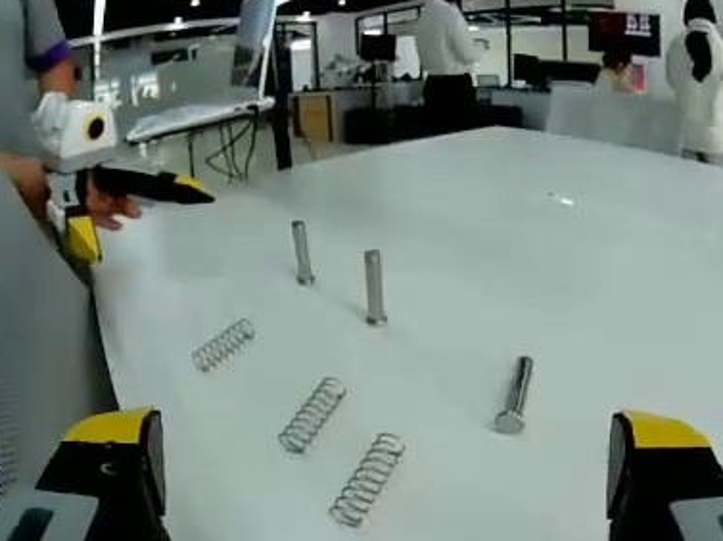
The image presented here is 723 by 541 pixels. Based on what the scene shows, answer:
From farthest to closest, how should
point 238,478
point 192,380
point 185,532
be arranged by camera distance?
point 192,380
point 238,478
point 185,532

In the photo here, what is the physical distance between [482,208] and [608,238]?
0.177m

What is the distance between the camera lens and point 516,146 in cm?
93.6

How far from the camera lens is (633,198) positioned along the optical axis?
1.765 ft

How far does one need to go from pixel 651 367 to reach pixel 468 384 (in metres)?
0.131

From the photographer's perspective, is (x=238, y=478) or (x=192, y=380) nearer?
(x=238, y=478)

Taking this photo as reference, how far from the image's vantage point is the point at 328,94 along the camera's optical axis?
4.660m

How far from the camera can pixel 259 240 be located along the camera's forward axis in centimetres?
47.6

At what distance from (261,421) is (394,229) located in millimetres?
303

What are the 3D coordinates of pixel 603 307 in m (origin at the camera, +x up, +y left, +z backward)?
(-0.034, -0.198, -0.292)

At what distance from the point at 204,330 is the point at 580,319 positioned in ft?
0.977

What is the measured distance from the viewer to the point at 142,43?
13.338ft

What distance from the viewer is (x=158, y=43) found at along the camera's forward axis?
4119 mm

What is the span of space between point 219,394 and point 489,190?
502 mm

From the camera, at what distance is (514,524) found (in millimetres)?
149

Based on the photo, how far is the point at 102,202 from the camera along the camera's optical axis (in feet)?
1.215

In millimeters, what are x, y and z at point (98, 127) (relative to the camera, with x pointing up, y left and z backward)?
(133, 257, -317)

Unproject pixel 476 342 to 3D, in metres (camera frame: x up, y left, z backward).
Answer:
(-0.051, -0.081, -0.276)

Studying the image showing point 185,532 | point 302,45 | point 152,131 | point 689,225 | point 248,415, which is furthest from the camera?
point 302,45

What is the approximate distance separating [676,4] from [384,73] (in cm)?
357.6

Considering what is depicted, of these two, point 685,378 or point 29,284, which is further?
point 29,284

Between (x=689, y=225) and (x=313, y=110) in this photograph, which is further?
(x=313, y=110)

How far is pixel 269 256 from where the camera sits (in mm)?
434
